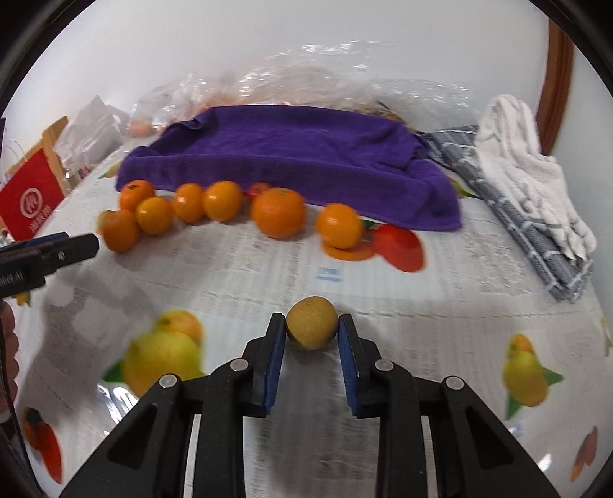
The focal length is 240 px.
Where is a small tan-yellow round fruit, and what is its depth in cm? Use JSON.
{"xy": [311, 318], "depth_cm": 10.5}
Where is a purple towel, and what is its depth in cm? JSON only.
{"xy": [330, 166], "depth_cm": 18.3}
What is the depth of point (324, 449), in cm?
8.6
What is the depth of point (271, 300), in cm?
14.2
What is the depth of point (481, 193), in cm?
23.9
